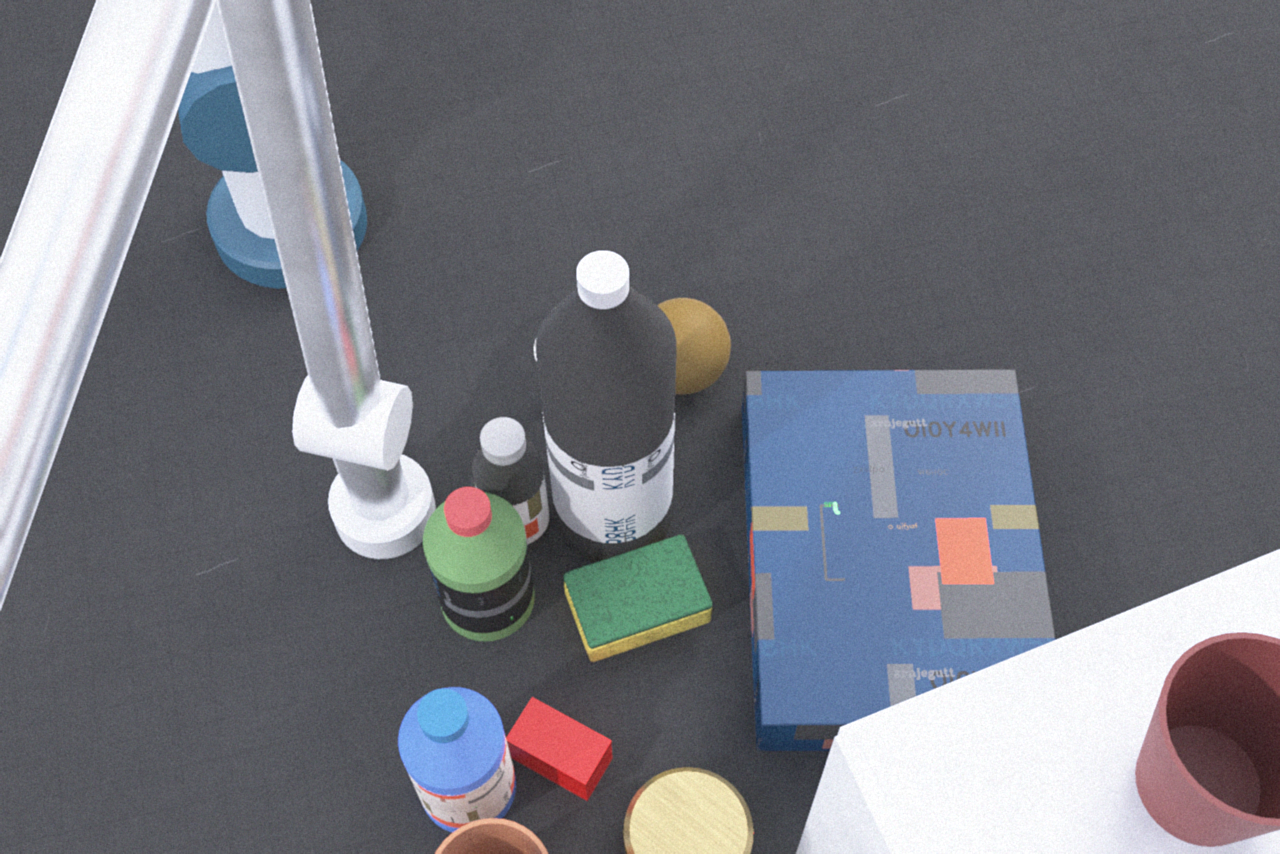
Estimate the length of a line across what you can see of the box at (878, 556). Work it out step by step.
Actual size ≈ 20.7 cm
Edge pixels: (748, 562), (1041, 549)
Size in pixels = √((1041 − 748)² + (562 − 549)²) = 293 px
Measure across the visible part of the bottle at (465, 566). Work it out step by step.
Actual size ≈ 6.5 cm
Edge pixels: (431, 573), (528, 554)
Size in pixels = √((528 − 431)² + (573 − 554)²) = 99 px
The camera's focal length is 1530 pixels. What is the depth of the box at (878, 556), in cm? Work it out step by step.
Depth = focal length × actual size / size in pixels = 1530 × 20.7 / 293 = 108.1 cm
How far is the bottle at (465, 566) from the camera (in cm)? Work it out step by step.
Depth = focal length × actual size / size in pixels = 1530 × 6.5 / 99 = 100.5 cm
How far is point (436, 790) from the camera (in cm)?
94.5
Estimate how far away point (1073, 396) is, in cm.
119.8
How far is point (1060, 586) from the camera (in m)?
1.118
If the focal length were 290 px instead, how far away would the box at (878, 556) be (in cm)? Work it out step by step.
Depth = focal length × actual size / size in pixels = 290 × 20.7 / 293 = 20.5 cm
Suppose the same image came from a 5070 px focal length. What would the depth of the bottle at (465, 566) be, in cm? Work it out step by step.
Depth = focal length × actual size / size in pixels = 5070 × 6.5 / 99 = 332.9 cm
